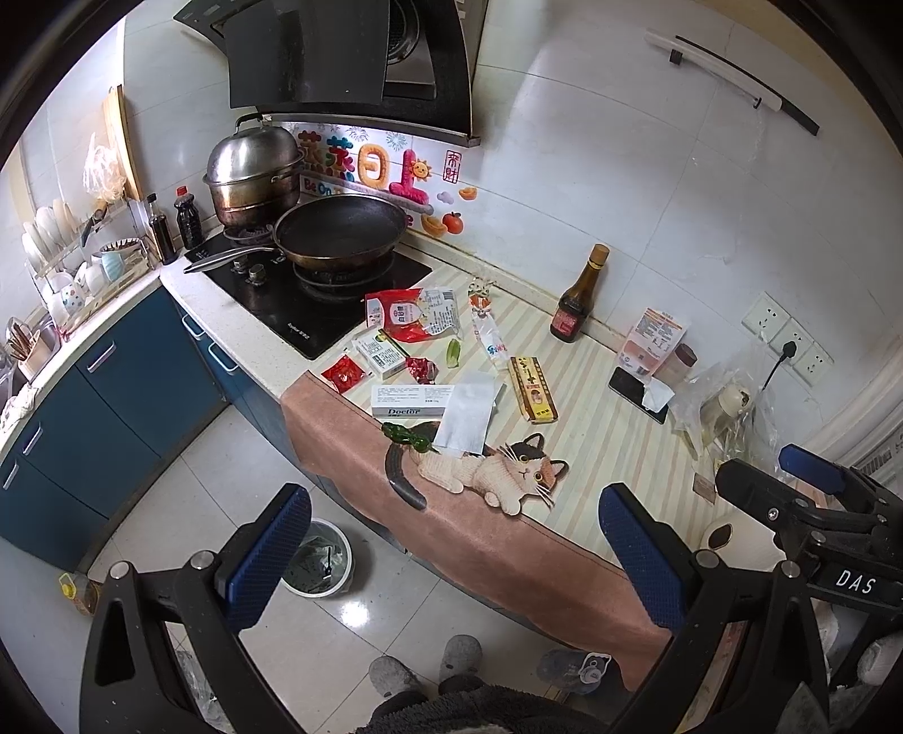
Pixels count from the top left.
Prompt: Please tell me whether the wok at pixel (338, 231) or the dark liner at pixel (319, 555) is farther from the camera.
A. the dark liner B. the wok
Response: A. the dark liner

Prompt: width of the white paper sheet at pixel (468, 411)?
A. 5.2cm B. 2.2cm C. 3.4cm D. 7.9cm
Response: D. 7.9cm

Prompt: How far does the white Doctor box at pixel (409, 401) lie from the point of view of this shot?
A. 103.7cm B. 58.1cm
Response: B. 58.1cm

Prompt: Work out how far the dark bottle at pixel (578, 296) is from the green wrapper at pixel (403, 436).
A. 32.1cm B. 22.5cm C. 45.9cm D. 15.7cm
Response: C. 45.9cm

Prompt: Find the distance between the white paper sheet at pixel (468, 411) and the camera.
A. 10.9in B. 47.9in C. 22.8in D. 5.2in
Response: C. 22.8in

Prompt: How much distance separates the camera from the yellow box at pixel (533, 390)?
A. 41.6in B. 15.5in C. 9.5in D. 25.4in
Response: D. 25.4in

